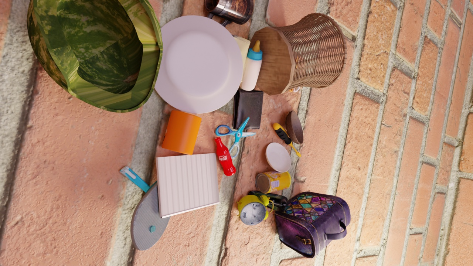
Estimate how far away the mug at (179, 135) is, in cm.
86.1
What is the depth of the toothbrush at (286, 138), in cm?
115.1
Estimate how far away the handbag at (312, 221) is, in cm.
113.6
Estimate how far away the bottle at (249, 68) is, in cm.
95.3
